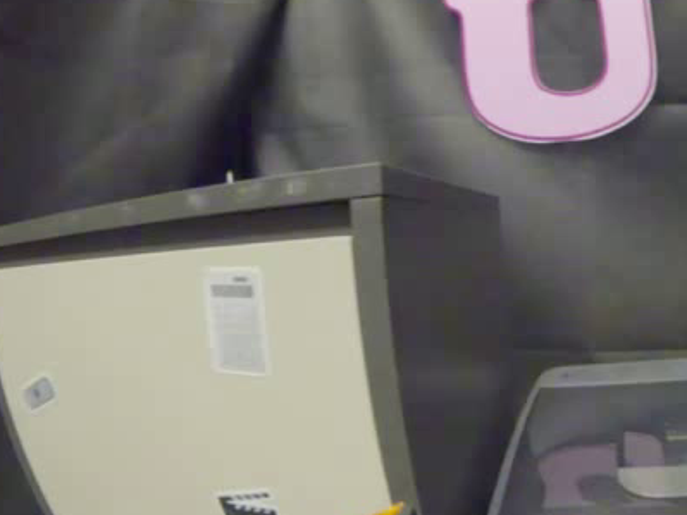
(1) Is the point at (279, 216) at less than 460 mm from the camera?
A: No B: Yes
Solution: B
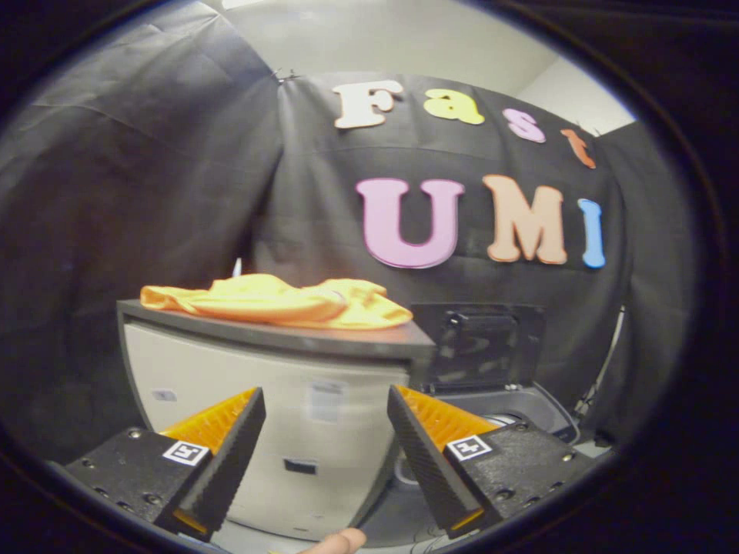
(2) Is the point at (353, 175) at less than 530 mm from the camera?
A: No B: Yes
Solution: A
